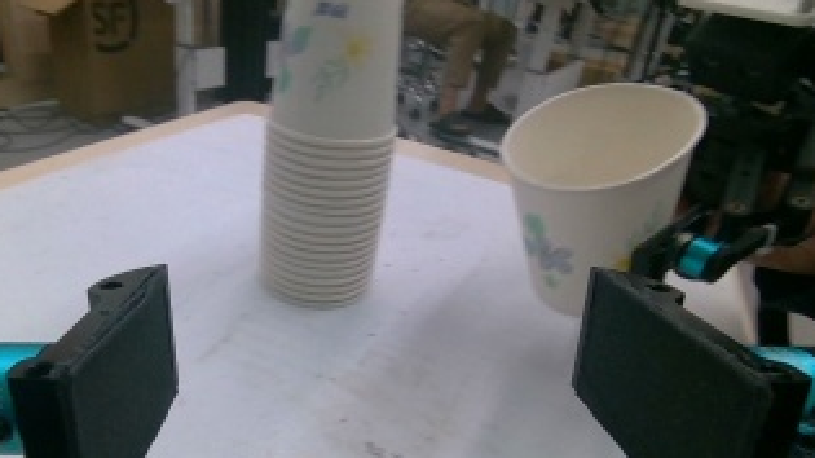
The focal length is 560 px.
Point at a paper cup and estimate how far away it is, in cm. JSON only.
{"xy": [598, 146], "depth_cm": 24.5}
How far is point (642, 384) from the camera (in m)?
0.088
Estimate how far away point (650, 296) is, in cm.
9.0
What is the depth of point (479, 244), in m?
0.432
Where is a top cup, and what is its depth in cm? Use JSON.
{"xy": [335, 81], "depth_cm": 27.0}
